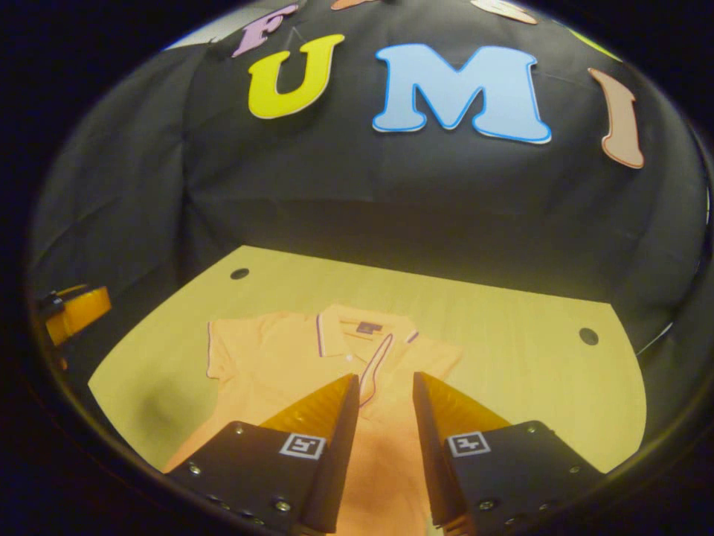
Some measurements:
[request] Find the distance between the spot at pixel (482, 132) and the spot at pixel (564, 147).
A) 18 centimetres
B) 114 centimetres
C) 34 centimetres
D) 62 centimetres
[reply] A
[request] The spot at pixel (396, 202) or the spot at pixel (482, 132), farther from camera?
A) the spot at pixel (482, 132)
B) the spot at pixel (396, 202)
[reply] B
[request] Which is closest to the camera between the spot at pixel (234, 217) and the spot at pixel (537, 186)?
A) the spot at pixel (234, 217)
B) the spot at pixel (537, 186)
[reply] B
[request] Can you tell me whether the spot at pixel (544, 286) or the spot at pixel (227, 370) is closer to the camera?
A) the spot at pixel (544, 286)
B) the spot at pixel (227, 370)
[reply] B
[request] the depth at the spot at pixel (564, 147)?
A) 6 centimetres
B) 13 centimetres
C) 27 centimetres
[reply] C
